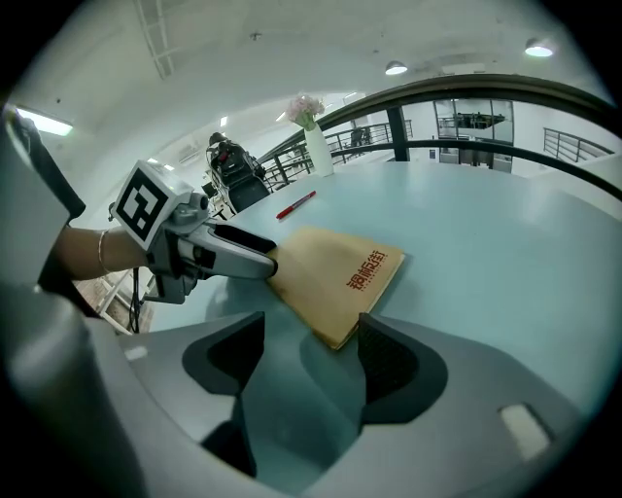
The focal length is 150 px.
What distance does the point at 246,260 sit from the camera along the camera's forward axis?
5.58 inches

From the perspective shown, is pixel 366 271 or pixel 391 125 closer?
pixel 366 271

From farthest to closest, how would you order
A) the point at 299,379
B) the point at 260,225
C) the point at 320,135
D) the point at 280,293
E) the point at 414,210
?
the point at 320,135, the point at 260,225, the point at 414,210, the point at 280,293, the point at 299,379

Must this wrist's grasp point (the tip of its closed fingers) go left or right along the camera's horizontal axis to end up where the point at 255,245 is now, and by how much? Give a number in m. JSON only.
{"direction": "left", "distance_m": 0.082}

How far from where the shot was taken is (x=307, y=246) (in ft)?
0.681

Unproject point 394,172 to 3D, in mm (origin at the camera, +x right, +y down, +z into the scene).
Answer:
(233, -202, 364)

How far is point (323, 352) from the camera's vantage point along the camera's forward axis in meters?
0.103

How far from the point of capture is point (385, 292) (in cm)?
12.8

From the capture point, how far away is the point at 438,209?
0.186 metres

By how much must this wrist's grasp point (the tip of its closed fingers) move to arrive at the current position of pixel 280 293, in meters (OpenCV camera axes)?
(-0.030, 0.005, 0.059)

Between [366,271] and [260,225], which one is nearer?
[366,271]

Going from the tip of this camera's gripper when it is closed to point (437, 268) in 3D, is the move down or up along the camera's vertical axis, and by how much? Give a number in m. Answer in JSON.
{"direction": "up", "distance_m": 0.028}

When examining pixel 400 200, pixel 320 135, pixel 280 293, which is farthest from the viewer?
pixel 320 135

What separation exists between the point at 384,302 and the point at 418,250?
7.8cm

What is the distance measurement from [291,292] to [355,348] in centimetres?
8.8

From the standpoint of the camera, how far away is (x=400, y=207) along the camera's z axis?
225 millimetres

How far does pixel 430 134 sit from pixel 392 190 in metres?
7.780

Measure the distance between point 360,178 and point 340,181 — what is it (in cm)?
6.2

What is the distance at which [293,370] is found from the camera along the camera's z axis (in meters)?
0.098

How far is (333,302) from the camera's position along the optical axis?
130mm

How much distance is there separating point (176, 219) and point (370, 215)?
0.879 ft

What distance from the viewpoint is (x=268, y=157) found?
67.48 inches

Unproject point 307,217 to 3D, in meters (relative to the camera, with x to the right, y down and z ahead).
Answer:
(-0.009, -0.057, 0.313)

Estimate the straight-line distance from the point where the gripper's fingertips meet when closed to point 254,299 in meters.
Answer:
0.099

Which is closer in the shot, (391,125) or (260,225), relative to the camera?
(260,225)

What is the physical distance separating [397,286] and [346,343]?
0.233 feet

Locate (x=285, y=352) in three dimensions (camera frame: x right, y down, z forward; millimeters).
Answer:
(-24, 96, 112)
